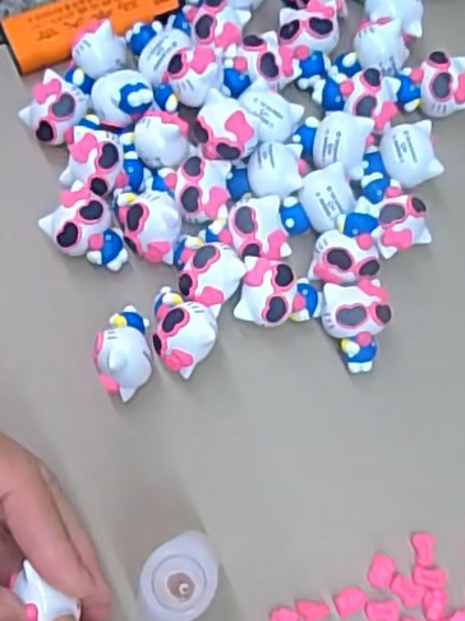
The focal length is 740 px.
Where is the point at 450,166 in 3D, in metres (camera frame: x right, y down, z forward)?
(0.094, -0.061, 0.331)

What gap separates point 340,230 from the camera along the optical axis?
0.302 metres

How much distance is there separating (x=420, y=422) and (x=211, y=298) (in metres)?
0.097

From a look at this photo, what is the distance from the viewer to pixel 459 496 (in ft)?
0.941

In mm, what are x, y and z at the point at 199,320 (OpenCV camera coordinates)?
(-13, 4, 279)

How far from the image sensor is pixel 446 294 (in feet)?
1.029

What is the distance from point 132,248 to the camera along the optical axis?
0.995ft

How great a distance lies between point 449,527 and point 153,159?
18.7 cm

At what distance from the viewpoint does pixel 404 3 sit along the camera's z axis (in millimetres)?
333

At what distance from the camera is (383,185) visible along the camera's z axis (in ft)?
1.024

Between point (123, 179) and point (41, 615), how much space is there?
6.81 inches

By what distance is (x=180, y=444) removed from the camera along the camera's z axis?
28.9 cm

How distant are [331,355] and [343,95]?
11.2cm

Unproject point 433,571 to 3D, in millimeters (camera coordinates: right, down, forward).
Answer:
(76, 99, 275)

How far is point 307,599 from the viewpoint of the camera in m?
0.269

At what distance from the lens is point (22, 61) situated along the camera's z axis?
0.328 m
